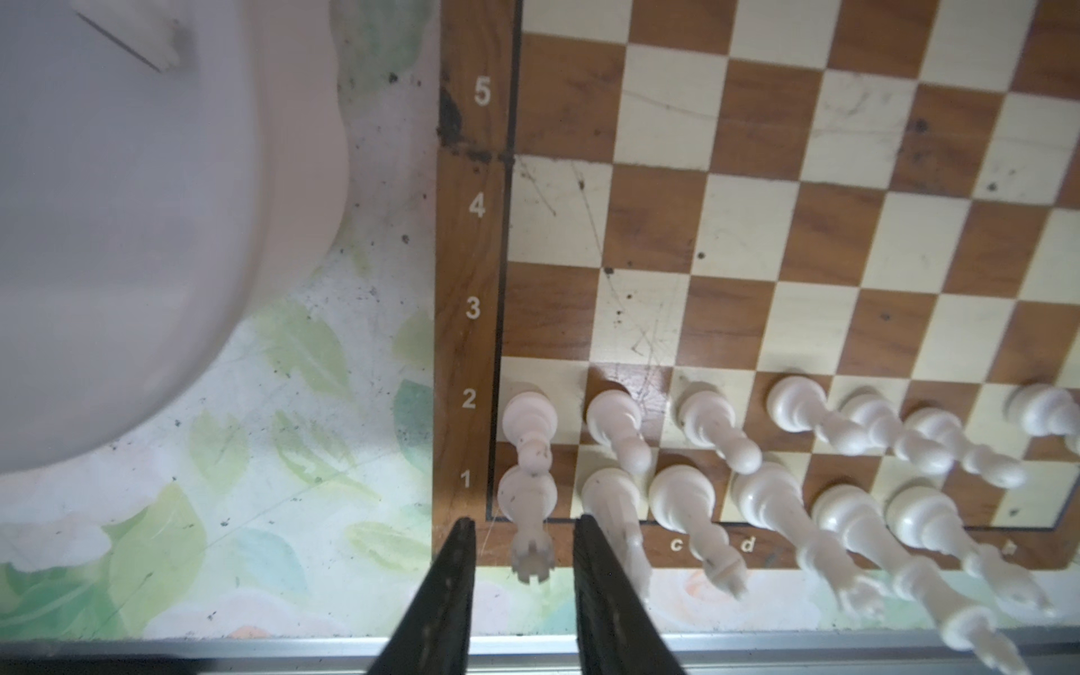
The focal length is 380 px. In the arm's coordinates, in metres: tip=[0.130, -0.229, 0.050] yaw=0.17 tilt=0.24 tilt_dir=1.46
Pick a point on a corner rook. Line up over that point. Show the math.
Corner rook: pixel (526, 494)
Where the gripper would land: (523, 544)
Error right in the picture ~ 0.003 m
Error up in the picture ~ 0.004 m
Picture right, in the arm's axes = (cos(yaw), sin(yaw)) = (cos(0.17), sin(0.17)) = (0.986, 0.169)
Picture up, in the arm's axes = (-sin(yaw), cos(yaw)) = (-0.169, 0.986)
Move = error right * picture right + error up * picture up = 0.003 * (0.986, 0.169) + 0.004 * (-0.169, 0.986) = (0.002, 0.004) m
Goal = tip + move = (0.130, -0.229) + (0.002, 0.004) = (0.132, -0.225) m
Length of the move = sqrt(0.002**2 + 0.004**2) = 0.004 m
Lined up before moving (within 0.02 m)? 0.004 < 0.02, so yes
